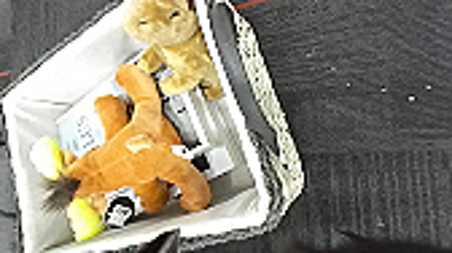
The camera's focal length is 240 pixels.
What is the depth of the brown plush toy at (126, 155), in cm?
28.6
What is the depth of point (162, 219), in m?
0.307
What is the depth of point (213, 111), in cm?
36.6
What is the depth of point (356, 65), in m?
0.324
